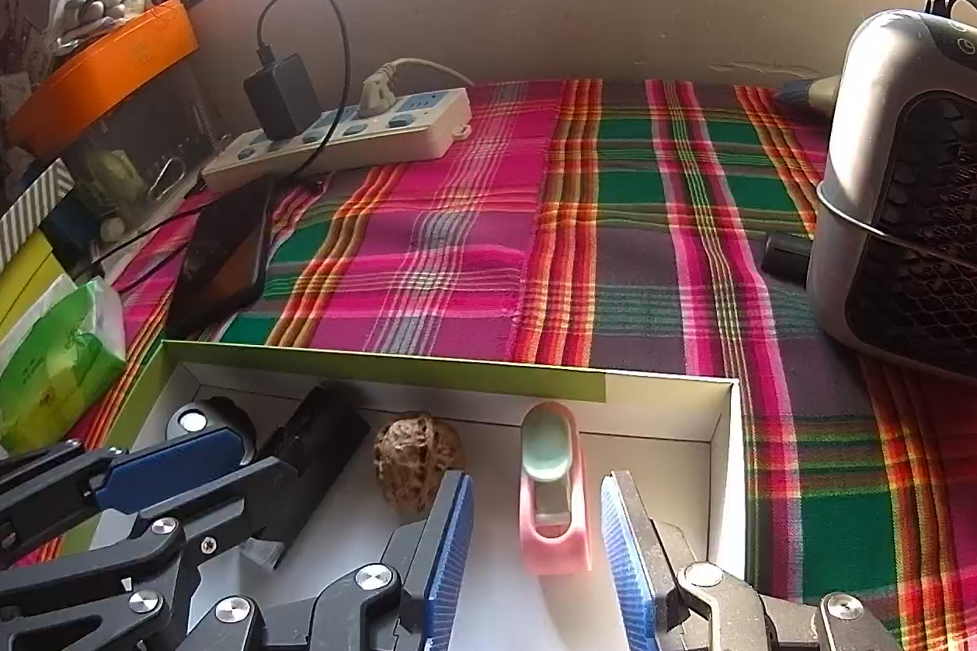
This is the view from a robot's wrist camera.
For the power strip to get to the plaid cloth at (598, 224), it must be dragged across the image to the right.
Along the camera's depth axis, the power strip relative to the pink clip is farther.
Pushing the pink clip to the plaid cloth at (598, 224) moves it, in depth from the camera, farther
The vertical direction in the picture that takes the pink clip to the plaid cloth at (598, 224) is up.
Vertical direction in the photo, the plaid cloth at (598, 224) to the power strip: up.
